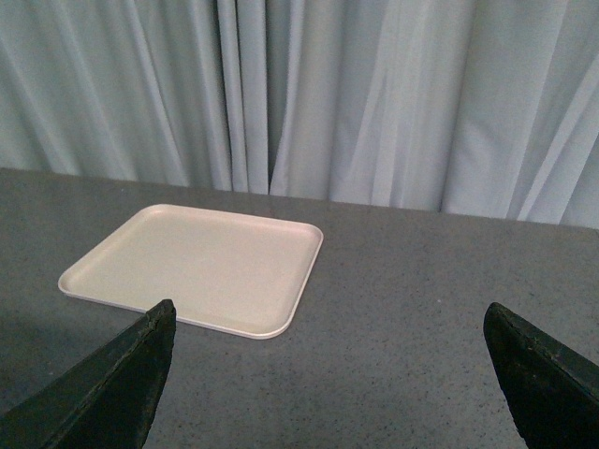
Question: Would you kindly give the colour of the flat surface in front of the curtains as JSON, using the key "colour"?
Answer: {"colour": "dark grey"}

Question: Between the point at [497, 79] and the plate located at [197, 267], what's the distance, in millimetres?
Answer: 466 mm

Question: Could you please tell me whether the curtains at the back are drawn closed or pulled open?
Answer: Drawn closed

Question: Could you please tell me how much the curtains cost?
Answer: Sorry, the photo can't show that.

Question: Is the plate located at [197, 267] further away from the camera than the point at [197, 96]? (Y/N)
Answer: N

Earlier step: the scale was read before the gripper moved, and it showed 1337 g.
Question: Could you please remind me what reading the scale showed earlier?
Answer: 1337 g

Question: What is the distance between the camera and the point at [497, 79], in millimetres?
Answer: 478 mm

